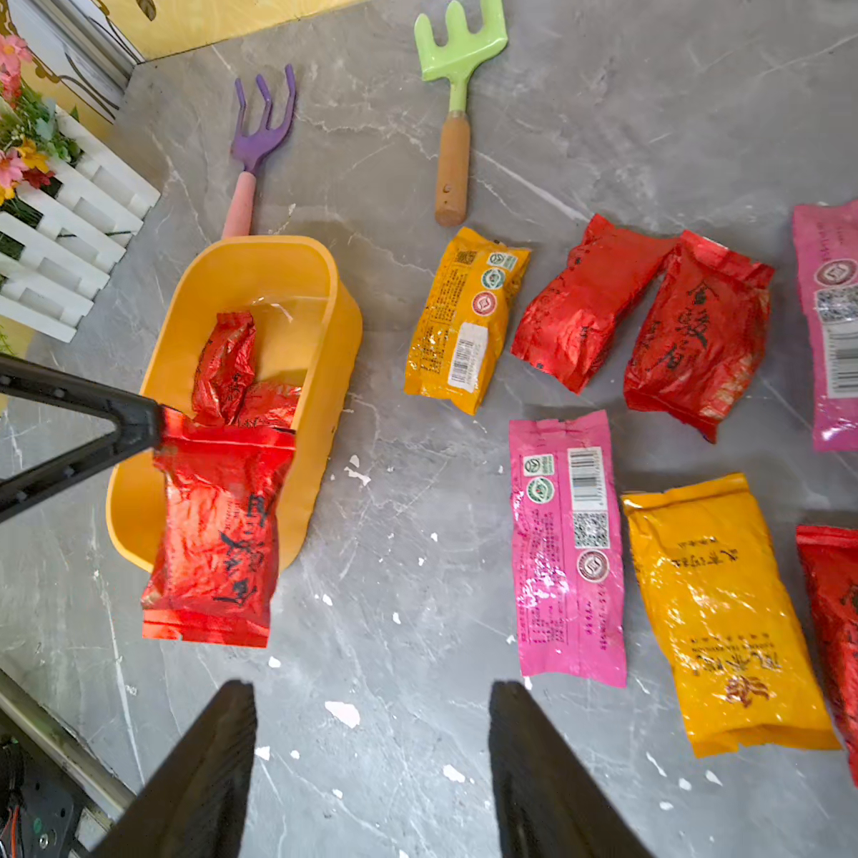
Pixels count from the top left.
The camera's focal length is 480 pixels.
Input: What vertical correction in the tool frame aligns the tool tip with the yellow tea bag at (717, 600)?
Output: For the arm to point straight at the yellow tea bag at (717, 600), its up/down shift in gripper coordinates is 7.4cm down.
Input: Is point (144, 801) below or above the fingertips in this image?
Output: Point (144, 801) appears below the fingertips in the image.
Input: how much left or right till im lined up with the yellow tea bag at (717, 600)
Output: For the yellow tea bag at (717, 600): 16.0cm to the right.
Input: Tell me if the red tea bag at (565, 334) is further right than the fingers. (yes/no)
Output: yes
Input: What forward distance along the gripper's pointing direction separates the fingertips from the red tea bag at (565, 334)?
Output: I'd say 22.4cm.
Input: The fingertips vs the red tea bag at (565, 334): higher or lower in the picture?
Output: In the picture, the fingertips appear lower than the red tea bag at (565, 334).
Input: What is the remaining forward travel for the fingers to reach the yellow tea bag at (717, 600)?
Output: Around 10.3cm to go.
